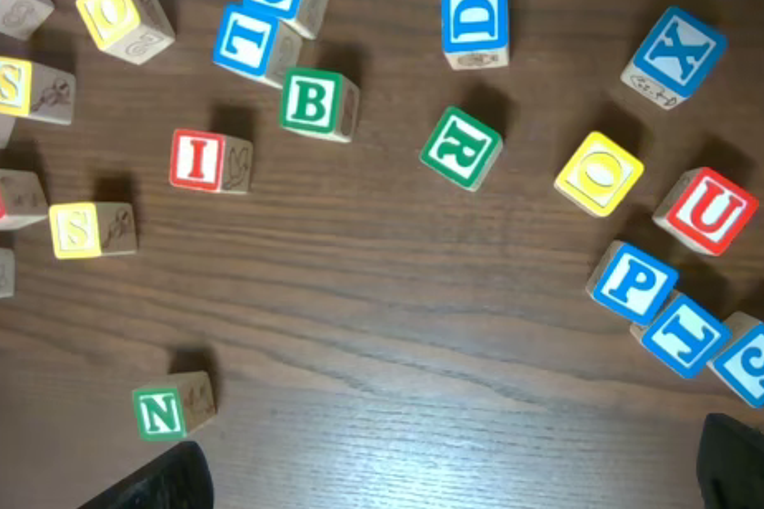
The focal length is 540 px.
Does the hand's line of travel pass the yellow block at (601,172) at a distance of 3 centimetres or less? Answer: No.
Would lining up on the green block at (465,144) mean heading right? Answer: Yes.
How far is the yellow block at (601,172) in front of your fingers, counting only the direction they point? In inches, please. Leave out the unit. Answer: 6.8
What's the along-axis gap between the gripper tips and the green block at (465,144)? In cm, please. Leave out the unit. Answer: 18.7
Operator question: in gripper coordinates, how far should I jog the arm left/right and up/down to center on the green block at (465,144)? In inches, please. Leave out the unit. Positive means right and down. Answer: 0.5, -0.9
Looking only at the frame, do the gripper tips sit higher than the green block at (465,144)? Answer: No.
